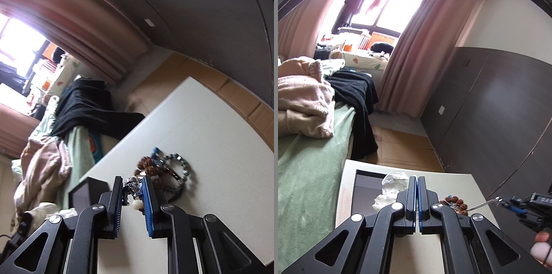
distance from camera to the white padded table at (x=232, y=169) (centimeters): 15.8
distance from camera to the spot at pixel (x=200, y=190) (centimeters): 18.0
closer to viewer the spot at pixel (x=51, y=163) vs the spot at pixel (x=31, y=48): spot at pixel (x=51, y=163)
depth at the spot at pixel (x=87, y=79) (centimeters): 109.3
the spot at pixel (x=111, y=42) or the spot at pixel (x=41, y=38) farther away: spot at pixel (x=41, y=38)
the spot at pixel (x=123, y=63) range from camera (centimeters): 140.5
